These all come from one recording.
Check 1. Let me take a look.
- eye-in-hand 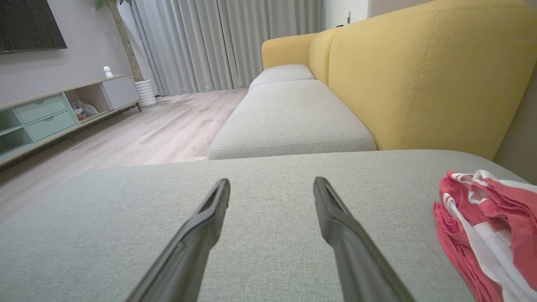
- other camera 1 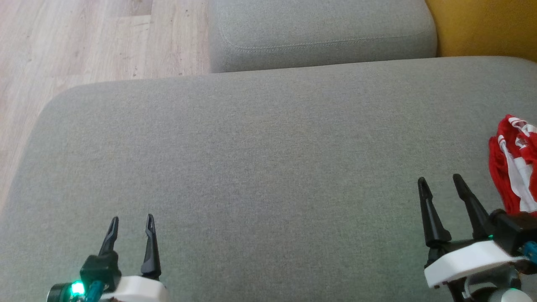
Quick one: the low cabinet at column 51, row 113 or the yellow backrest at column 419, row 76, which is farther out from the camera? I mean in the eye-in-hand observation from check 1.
The low cabinet, I'd say.
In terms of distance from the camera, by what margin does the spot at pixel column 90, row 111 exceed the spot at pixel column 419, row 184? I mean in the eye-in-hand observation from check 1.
by 189.5 centimeters
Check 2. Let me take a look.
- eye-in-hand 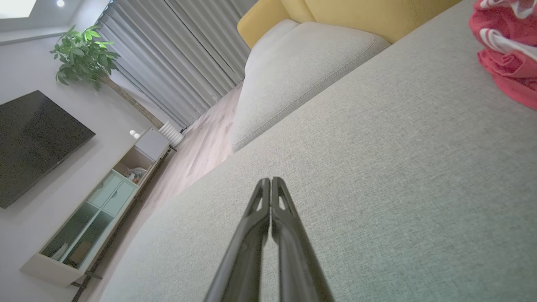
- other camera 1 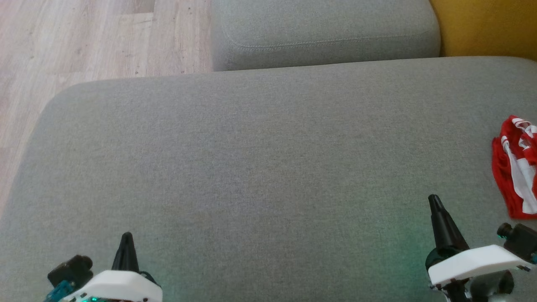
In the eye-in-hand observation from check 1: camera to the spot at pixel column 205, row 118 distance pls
I'd say 221.2 centimeters.
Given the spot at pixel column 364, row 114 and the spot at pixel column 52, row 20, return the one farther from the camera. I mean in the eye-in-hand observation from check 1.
The spot at pixel column 52, row 20 is more distant.
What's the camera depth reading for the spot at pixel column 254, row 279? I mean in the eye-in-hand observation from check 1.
The spot at pixel column 254, row 279 sits about 23.7 centimeters away.
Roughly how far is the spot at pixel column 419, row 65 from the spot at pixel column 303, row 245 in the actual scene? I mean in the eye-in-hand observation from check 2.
Around 32.0 centimeters.
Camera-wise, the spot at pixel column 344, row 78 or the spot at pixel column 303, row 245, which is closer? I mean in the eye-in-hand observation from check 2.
The nearer one is the spot at pixel column 303, row 245.
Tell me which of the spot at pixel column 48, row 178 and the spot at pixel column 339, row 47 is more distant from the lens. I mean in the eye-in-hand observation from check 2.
I'd go with the spot at pixel column 48, row 178.
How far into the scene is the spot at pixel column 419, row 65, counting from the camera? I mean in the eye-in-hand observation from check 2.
About 26.8 centimeters from the camera.
